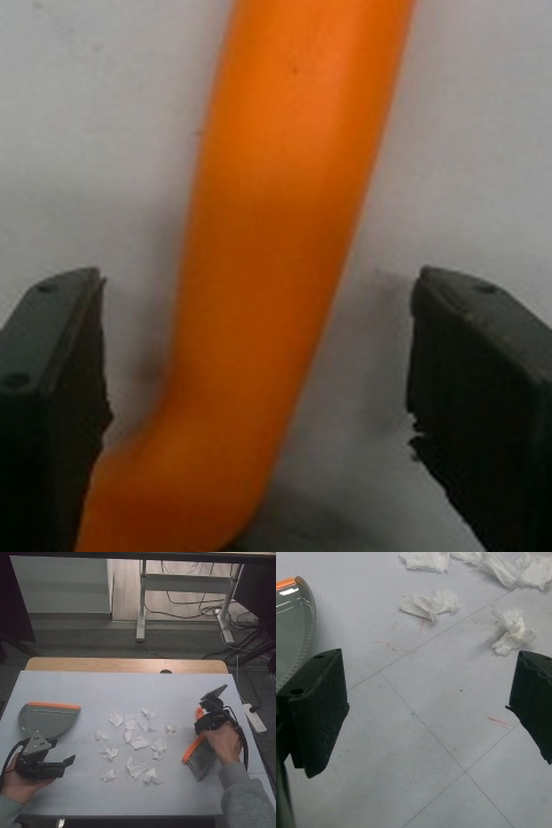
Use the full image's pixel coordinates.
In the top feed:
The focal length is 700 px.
How far away from the viewer does the point at (363, 479) sit?
[A] 2.2 in
[B] 9.5 in
[C] 4.6 in
[D] 1.1 in

[C] 4.6 in

Tell me the distance between the brush @ (289, 189) and the point at (249, 262).
[A] 0.4 in
[B] 0.9 in

[A] 0.4 in

Depth to the point at (249, 262), please.
[A] 0.4 in
[B] 0.8 in
[C] 3.8 in
[D] 1.8 in

[C] 3.8 in

